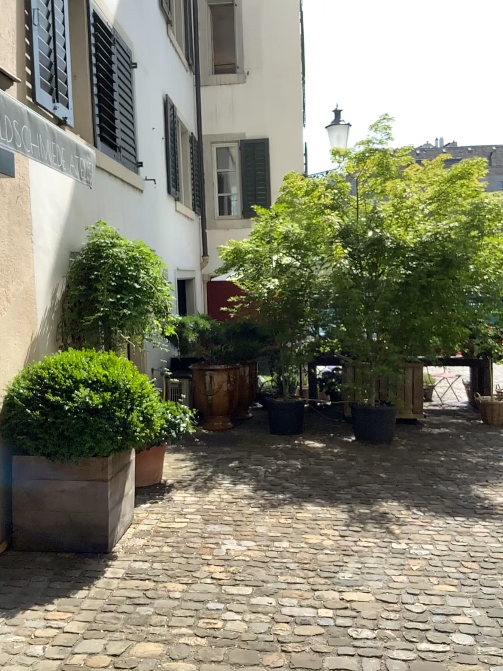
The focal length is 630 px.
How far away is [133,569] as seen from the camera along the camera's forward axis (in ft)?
11.0

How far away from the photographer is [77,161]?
2.89m

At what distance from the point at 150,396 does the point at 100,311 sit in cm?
110

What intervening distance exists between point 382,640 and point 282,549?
1060mm

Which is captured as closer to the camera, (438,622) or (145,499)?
(438,622)

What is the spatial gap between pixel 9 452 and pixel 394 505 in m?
2.69

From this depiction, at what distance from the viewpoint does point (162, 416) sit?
3.83 meters

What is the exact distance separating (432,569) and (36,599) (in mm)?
2035

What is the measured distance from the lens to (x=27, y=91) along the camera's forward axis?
4.26 meters

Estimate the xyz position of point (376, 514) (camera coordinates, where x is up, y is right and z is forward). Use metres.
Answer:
(-1.23, 0.87, 4.40)

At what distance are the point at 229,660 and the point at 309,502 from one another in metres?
2.21

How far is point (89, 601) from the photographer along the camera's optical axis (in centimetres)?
300

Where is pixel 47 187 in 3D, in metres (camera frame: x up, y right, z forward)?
(1.05, -1.45, 4.47)

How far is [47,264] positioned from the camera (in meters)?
4.44

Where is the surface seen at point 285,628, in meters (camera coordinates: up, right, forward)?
(-1.28, 0.15, 2.78)

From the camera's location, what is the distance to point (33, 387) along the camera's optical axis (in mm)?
3596

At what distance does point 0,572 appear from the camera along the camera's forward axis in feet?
10.9

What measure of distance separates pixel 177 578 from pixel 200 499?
56.5 inches

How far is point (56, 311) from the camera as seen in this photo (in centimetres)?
462
